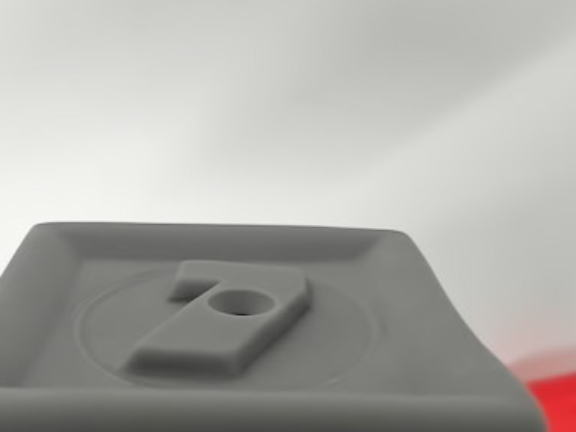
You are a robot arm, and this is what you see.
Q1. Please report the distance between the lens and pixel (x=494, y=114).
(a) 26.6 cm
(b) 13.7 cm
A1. a

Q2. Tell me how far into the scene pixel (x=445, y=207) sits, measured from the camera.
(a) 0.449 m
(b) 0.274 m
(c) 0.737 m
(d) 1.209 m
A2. b

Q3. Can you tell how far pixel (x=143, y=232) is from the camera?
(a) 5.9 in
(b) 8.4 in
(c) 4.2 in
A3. c

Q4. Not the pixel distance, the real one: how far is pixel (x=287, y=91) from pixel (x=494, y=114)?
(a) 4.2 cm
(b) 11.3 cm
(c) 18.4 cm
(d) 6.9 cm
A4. d

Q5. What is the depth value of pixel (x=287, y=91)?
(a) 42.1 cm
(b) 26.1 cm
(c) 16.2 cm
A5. b

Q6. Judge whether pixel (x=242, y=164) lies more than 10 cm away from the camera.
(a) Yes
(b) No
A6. a

